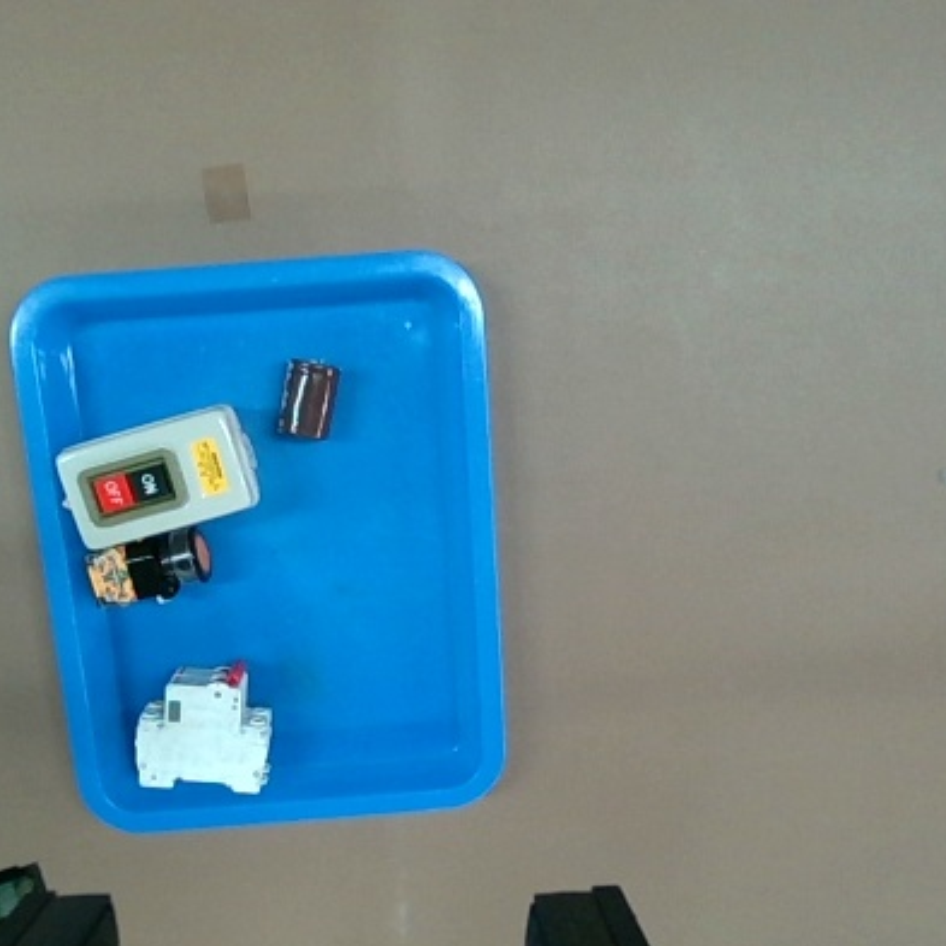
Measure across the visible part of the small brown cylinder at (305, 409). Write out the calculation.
True size ~ 4.3 cm
Opposite edges: (300, 438), (315, 362)
Size in pixels = sqrt((315 - 300)**2 + (438 - 362)**2) = 77 px
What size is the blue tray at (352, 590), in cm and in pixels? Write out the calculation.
True size ~ 32.9 cm
Opposite edges: (241, 265), (284, 820)
Size in pixels = sqrt((284 - 241)**2 + (820 - 265)**2) = 557 px
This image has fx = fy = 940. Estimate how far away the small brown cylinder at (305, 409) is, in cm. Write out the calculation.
Distance from the camera = focal length * true size / size in pixels = 940 * 4.3 / 77 = 52.5 cm
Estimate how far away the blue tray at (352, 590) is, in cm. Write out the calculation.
Distance from the camera = focal length * true size / size in pixels = 940 * 32.9 / 557 = 55.5 cm
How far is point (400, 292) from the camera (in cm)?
53.3
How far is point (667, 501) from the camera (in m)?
0.575
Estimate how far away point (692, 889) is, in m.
0.637
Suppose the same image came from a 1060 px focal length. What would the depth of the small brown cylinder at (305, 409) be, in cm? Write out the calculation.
Distance from the camera = focal length * true size / size in pixels = 1060 * 4.3 / 77 = 59.2 cm
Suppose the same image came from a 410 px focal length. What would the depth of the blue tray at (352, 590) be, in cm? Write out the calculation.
Distance from the camera = focal length * true size / size in pixels = 410 * 32.9 / 557 = 24.2 cm
